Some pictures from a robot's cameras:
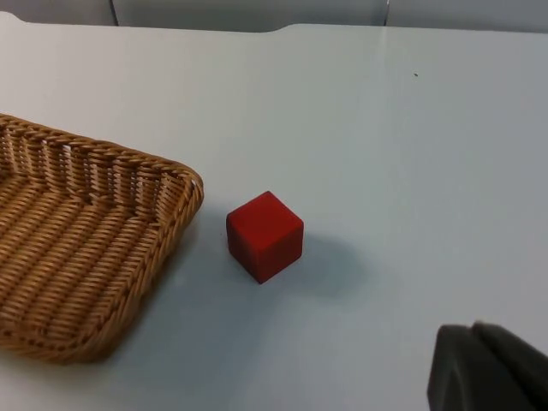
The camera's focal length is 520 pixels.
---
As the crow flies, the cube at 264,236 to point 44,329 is 19.3 centimetres.
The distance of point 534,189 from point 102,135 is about 47.5 centimetres.
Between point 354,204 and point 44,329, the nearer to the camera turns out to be point 44,329.
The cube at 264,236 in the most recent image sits 44.1 centimetres from the camera.
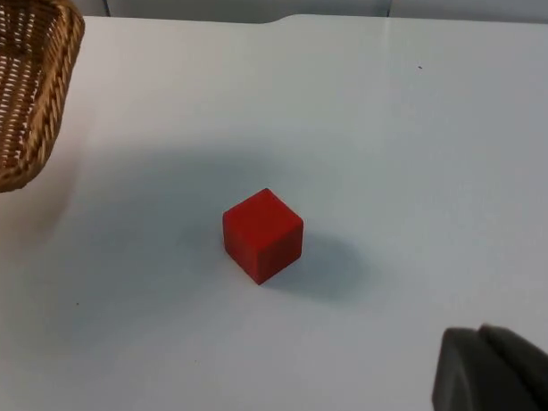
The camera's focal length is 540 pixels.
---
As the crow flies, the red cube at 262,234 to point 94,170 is 22.3 centimetres.
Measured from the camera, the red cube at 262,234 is 44.1 centimetres away.
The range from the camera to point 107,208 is 52.7 centimetres.
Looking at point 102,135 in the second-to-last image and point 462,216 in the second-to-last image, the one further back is point 102,135 in the second-to-last image.
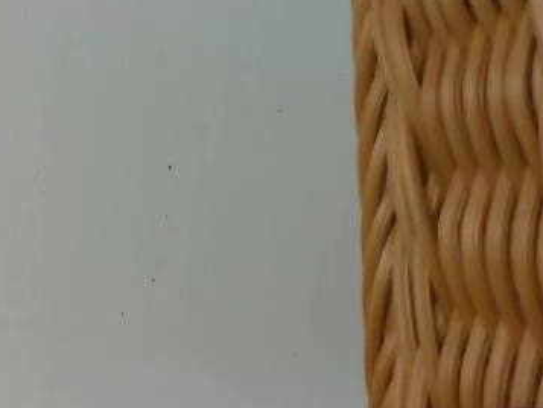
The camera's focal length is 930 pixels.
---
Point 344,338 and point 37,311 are 9.9 centimetres apart.
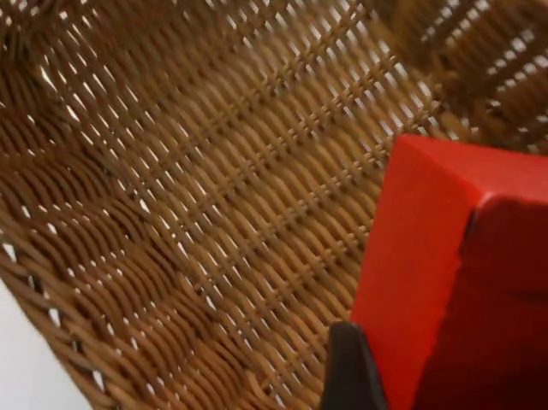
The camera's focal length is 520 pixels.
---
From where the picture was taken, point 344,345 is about 10.3 centimetres away.
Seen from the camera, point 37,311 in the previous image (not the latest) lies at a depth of 25.6 centimetres.
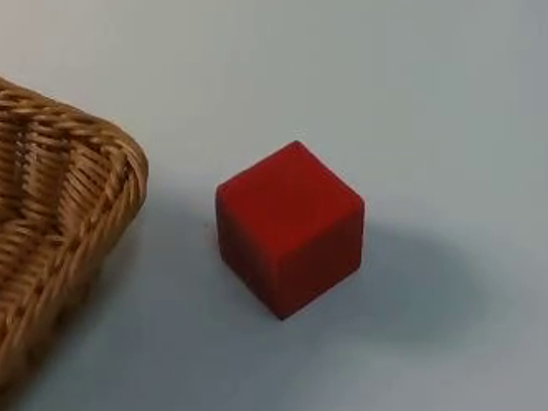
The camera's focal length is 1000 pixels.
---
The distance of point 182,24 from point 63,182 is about 16.7 centimetres.
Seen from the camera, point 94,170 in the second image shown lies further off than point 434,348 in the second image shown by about 13.4 centimetres.
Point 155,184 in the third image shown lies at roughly 27.6 centimetres from the camera.
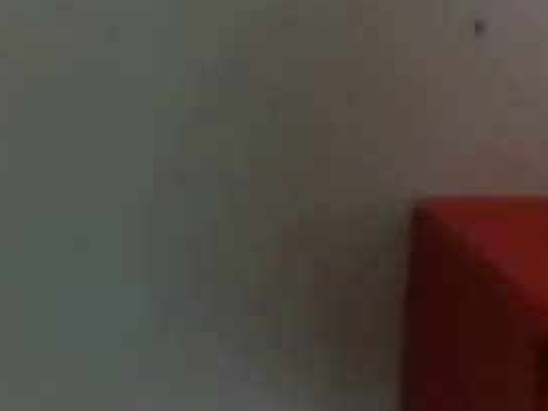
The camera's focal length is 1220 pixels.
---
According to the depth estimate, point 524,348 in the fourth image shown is 9.3 centimetres from the camera.
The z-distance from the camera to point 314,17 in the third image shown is 30.7 centimetres.
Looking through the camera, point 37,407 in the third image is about 25.4 centimetres away.
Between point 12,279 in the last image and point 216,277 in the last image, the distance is 2.8 centimetres.
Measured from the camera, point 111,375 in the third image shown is 26.4 centimetres away.
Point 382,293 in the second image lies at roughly 46.3 centimetres from the camera.
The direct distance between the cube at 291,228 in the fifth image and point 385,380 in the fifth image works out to 8.0 centimetres.
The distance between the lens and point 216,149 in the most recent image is 16.4 centimetres.
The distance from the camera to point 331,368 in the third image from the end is 9.5 centimetres.
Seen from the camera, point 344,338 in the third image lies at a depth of 30.0 centimetres.
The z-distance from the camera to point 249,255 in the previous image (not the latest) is 45.5 centimetres.
